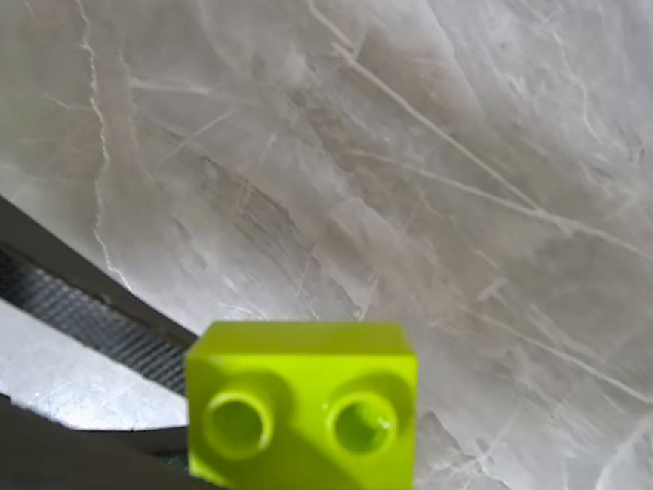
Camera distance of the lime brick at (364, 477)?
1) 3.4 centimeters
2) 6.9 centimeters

2

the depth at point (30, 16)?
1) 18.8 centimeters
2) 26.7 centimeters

1

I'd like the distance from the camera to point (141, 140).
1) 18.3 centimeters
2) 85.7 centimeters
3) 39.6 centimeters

1

